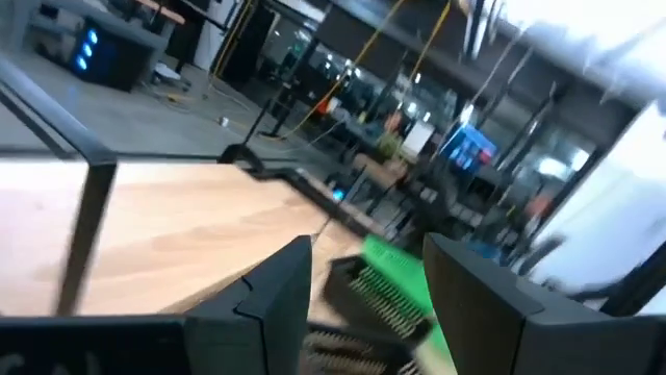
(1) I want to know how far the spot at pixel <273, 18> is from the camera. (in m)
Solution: 4.306 meters
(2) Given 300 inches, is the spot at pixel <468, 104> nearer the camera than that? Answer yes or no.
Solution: yes
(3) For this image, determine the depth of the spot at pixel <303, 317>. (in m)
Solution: 0.090 meters
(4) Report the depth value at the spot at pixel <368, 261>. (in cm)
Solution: 54.9 centimeters
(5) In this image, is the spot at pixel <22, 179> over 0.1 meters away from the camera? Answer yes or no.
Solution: yes
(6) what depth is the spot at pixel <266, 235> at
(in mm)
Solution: 442 millimeters
